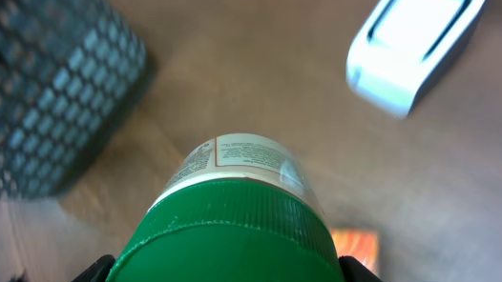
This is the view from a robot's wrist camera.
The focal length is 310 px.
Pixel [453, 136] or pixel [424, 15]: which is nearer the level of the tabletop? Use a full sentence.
The one that's lower is pixel [453, 136].

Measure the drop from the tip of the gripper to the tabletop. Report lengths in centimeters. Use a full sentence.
The tool tip's height over the tabletop is 27.7 cm.

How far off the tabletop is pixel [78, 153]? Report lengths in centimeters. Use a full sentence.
Measured up from the tabletop, pixel [78, 153] is at 3.9 cm.

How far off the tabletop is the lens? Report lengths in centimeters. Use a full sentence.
The lens's height over the tabletop is 36.7 cm.

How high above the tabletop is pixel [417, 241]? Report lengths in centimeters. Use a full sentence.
Relative to the tabletop, the height of pixel [417, 241] is 0.0 cm.

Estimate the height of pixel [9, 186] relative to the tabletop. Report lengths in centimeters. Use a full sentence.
Measured up from the tabletop, pixel [9, 186] is at 10.0 cm.

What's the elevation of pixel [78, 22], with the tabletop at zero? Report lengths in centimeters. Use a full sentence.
Measured up from the tabletop, pixel [78, 22] is at 17.4 cm.

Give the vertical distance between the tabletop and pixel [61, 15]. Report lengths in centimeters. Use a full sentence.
Relative to the tabletop, the height of pixel [61, 15] is 19.5 cm.

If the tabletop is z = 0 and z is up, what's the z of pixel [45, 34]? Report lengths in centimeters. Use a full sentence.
Pixel [45, 34] is 19.7 cm above the tabletop.

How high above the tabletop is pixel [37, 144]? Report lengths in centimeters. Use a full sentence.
Pixel [37, 144] is 11.0 cm above the tabletop.

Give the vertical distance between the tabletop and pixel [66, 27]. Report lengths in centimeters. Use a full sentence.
Measured up from the tabletop, pixel [66, 27] is at 18.2 cm.

